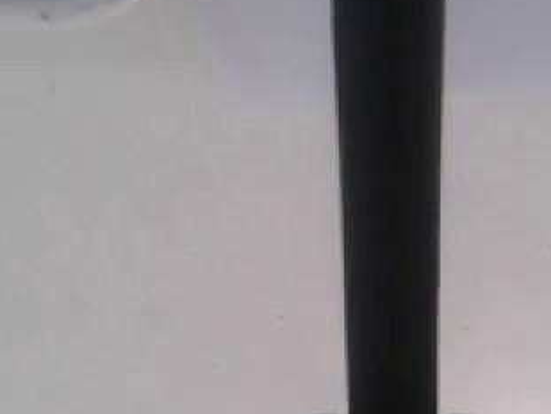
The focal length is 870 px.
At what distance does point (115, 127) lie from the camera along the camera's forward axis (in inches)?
7.42

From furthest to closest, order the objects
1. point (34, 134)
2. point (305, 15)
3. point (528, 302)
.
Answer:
point (34, 134) → point (528, 302) → point (305, 15)

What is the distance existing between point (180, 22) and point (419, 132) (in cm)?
8.8

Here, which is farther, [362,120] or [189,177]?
[189,177]

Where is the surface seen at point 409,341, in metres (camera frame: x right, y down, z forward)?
(0.015, 0.015, 0.096)

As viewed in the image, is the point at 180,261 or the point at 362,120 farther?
the point at 180,261

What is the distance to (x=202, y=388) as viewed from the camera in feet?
0.769

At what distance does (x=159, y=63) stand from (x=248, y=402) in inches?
3.88

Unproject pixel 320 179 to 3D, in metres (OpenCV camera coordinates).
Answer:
(0.009, -0.006, 0.177)

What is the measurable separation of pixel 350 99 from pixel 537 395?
0.129 meters

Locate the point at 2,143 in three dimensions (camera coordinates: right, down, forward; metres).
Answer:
(-0.059, -0.014, 0.203)

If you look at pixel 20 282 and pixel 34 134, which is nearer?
pixel 34 134

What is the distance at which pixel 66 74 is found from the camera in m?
0.184

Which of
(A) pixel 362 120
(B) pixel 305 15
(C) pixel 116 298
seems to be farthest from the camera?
(C) pixel 116 298

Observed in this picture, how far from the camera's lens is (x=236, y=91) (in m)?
0.172

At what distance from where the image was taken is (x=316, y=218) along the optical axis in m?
0.184

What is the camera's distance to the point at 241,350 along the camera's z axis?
0.720ft

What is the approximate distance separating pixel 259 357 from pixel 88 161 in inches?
2.48

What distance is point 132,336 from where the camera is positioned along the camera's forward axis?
9.07 inches

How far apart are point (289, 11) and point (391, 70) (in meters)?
0.075

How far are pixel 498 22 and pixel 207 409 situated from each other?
140 millimetres

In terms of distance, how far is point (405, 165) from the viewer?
8.9 cm

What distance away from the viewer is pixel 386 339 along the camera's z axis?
0.096 meters
